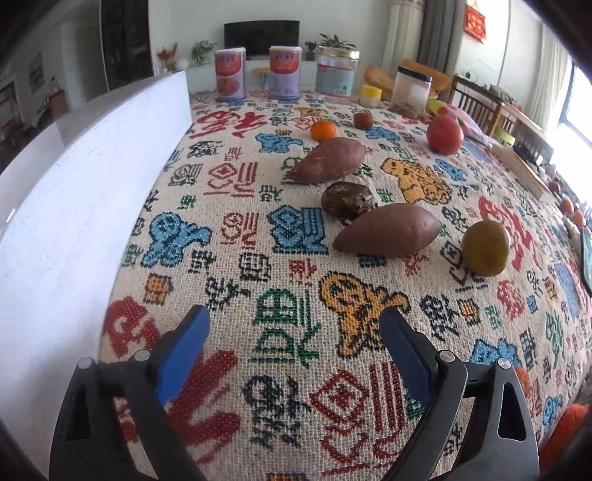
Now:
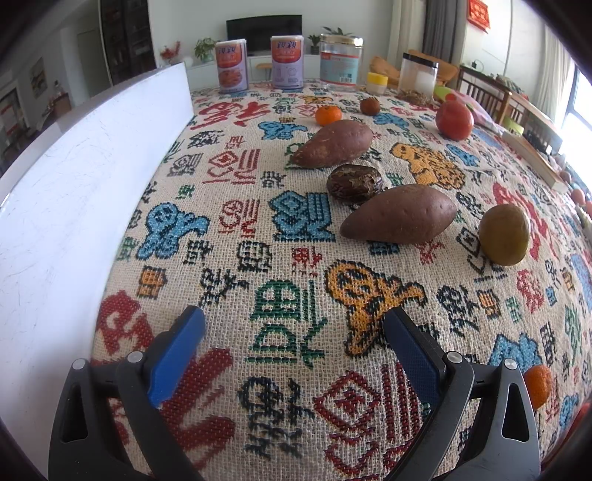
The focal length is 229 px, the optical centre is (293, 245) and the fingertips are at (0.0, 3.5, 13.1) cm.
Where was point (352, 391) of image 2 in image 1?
[344, 388]
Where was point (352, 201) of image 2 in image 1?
[344, 216]
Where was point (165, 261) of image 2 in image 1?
[170, 269]
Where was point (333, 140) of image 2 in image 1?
[328, 158]
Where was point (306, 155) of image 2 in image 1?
[302, 172]
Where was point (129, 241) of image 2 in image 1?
[134, 248]
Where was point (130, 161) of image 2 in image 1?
[134, 170]
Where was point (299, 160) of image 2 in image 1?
[295, 176]
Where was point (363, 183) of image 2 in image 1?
[354, 201]
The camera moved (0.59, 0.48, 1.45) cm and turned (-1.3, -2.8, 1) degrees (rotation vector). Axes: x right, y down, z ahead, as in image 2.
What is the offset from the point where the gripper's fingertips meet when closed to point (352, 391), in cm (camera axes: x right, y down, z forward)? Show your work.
Same point in image 1: (344, 388)
Lens distortion: too large to triangulate
Depth by eye ≈ 9.0 cm
Right of the camera ≈ 2.8 cm
Down from the camera ≈ 7.0 cm
Offset = (right, down, depth) − fingertips = (2.8, 7.0, 9.0) − (0.0, 3.5, 13.1) = (2.8, 3.5, -4.1) cm
Would the fingertips close on that exact spot? no
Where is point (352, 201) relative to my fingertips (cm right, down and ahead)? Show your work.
Same point in image 1: (344, 216)
Lens distortion: small
Corrected for the turn = (344, 216) rotated by (1.3, 2.8, -1) degrees = (355, 209)
Disparity in y = 209 − 201 = 8 px, too small to triangulate
Depth by eye ≈ 15.2 cm
Right of the camera = (x − centre x) × depth ÷ focal length = (352 − 293) × 15.2 ÷ 229 = 3.9 cm
Down from the camera = (y − centre y) × depth ÷ focal length = (201 − 245) × 15.2 ÷ 229 = -2.9 cm
Offset = (right, down, depth) − fingertips = (3.9, -2.9, 15.2) − (0.0, 3.5, 13.1) = (3.9, -6.4, 2.1) cm
Would the fingertips close on that exact spot? no
